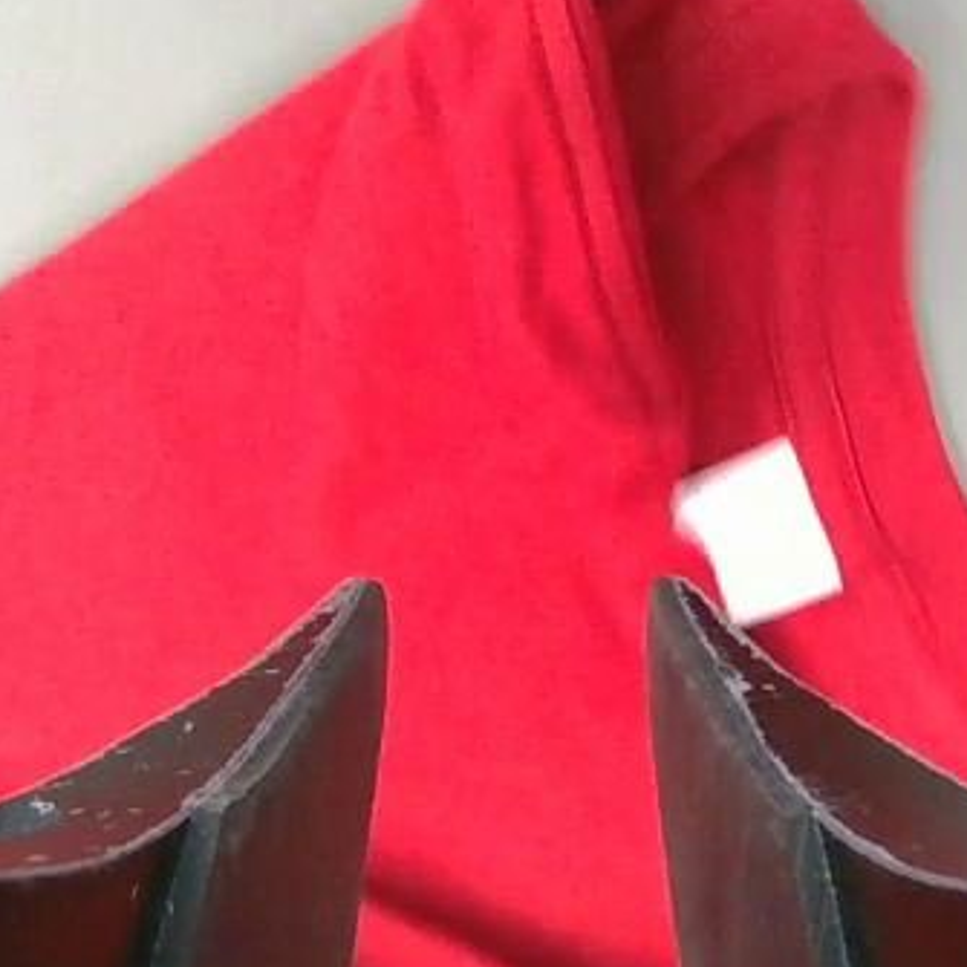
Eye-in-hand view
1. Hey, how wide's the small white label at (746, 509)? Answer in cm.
Roughly 2.1 cm
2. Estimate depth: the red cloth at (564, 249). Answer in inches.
Roughly 7.6 in
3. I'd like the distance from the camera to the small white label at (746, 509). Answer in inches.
Roughly 8.3 in
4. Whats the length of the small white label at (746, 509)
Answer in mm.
Roughly 30 mm
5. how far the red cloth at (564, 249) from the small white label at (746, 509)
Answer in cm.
Roughly 5.9 cm
